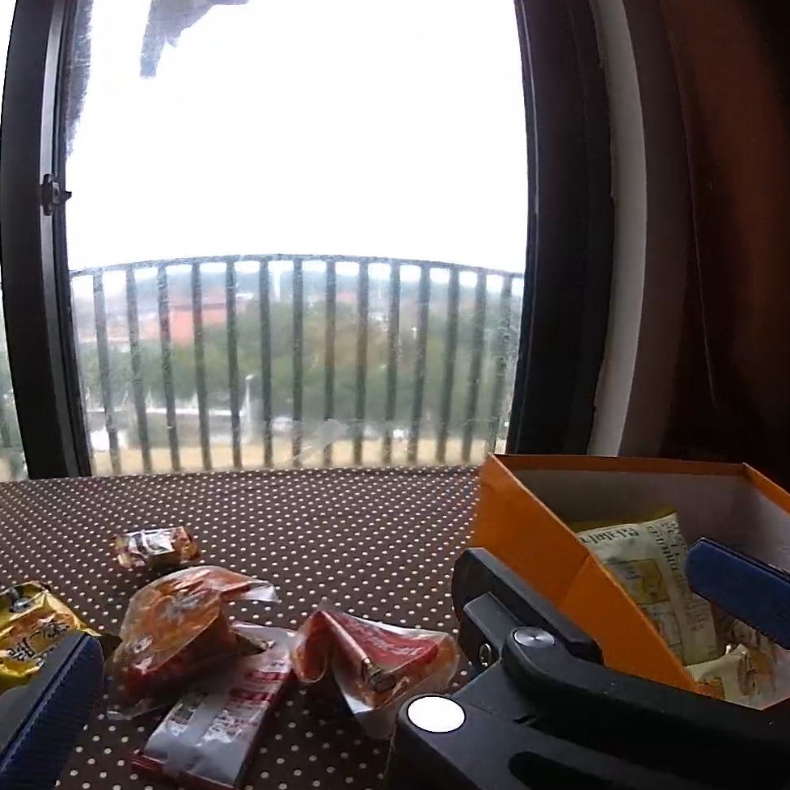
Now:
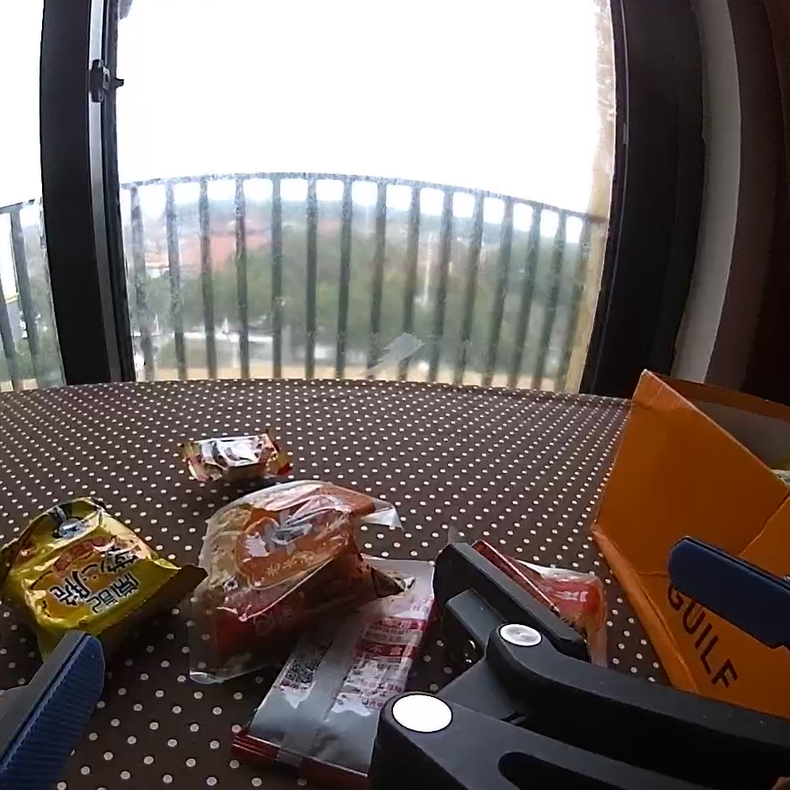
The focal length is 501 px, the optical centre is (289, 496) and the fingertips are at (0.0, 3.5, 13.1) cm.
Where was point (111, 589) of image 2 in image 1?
[51, 650]
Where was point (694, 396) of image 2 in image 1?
[546, 468]
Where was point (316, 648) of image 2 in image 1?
[199, 694]
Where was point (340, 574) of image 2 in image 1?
[214, 638]
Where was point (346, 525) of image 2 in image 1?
[217, 602]
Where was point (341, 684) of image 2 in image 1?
[212, 720]
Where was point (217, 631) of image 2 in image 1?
[129, 682]
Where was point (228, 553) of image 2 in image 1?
[139, 624]
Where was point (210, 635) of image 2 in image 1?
[124, 685]
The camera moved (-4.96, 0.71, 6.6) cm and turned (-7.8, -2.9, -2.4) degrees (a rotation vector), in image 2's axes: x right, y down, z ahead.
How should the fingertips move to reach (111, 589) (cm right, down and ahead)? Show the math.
Match in image 1: (51, 650)
Lens distortion: too large to triangulate
Depth: about 20.2 cm
Right of the camera: about -7.6 cm
Down from the camera: about 3.9 cm
From the fingertips = (right, down, depth) - fingertips = (-7.6, 3.9, 20.2) - (0.0, 3.5, 13.1) = (-7.6, 0.4, 7.1) cm
Is that point where the fingertips would close? no
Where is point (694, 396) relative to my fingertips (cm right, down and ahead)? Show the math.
Match in image 1: (546, 468)
Lens distortion: too large to triangulate
Depth: about 20.7 cm
Right of the camera: about 22.7 cm
Down from the camera: about -5.6 cm
From the fingertips = (right, down, depth) - fingertips = (22.7, -5.6, 20.7) - (0.0, 3.5, 13.1) = (22.7, -9.1, 7.6) cm
Is that point where the fingertips would close? no
